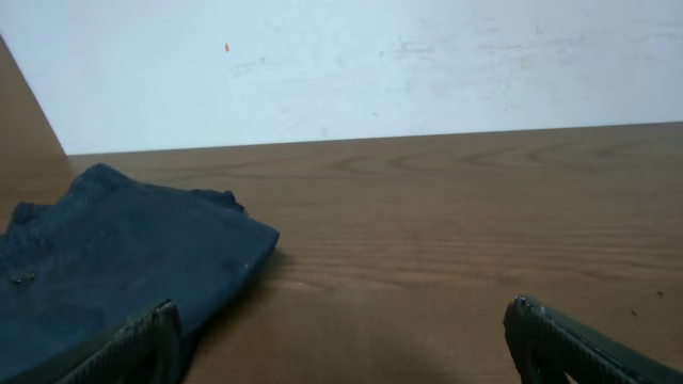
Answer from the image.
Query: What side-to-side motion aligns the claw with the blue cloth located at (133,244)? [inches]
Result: 7.1 left
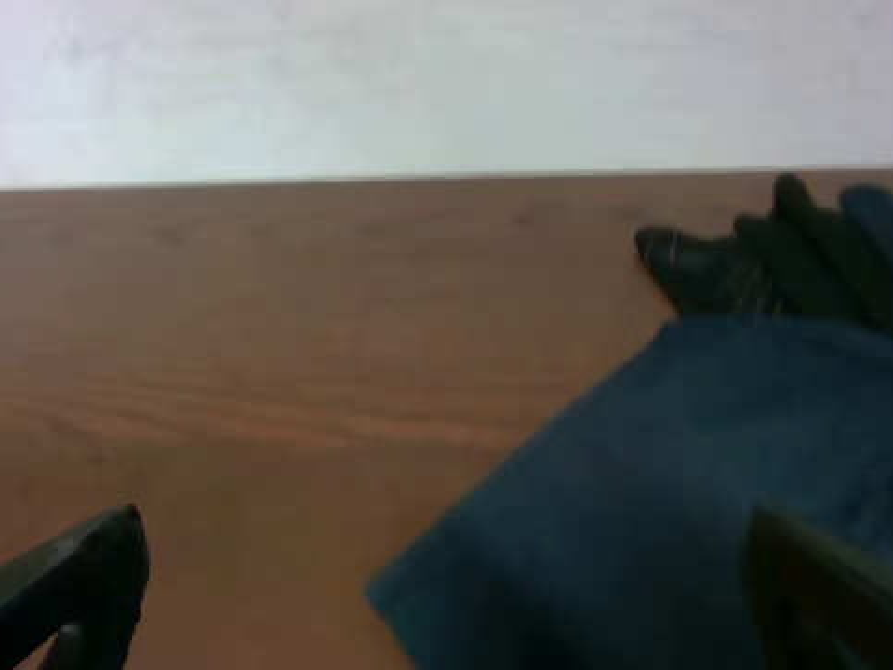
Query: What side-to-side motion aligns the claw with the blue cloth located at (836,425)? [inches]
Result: 7.9 right
